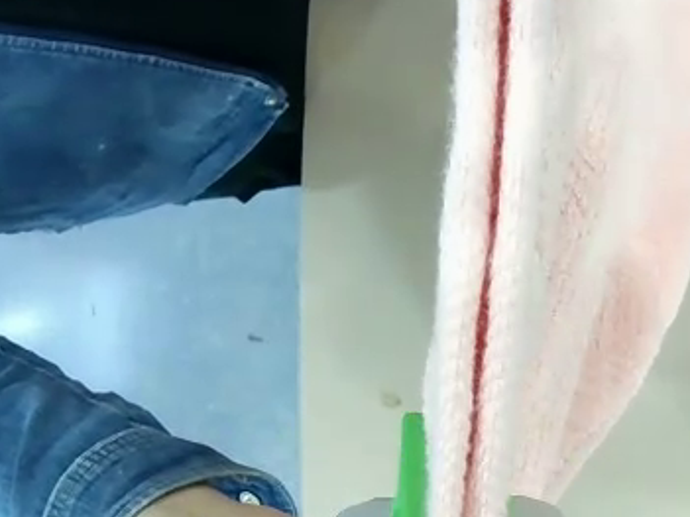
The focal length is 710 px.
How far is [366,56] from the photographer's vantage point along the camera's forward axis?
1.998 feet

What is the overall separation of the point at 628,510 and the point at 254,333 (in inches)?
54.30

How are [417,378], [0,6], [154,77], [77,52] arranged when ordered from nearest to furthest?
[0,6], [77,52], [154,77], [417,378]

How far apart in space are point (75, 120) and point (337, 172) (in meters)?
0.26

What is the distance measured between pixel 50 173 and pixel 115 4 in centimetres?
12.3

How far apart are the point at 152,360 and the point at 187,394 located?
0.503ft

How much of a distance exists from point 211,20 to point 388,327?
0.31 meters

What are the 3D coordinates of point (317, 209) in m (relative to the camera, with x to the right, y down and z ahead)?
(-0.026, -0.045, 0.663)

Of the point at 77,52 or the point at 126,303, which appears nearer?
the point at 77,52

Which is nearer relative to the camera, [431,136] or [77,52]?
[77,52]

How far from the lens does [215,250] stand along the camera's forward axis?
1.87 metres

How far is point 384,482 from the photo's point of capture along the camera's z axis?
2.261ft

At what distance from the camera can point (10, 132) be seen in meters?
0.42

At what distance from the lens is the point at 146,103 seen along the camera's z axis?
1.642ft

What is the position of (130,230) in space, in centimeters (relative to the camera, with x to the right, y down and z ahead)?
(-62.5, -7.9, 201.5)

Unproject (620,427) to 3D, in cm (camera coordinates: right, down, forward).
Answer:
(23.1, 14.5, 56.2)

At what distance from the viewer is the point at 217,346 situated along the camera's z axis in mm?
1934

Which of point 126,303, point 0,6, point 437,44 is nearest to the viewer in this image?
point 0,6

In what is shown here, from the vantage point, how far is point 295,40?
61.8 cm

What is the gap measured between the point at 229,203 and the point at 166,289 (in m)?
0.35

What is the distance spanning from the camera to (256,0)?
22.37 inches

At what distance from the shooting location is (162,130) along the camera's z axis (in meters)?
0.53

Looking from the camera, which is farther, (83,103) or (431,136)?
(431,136)
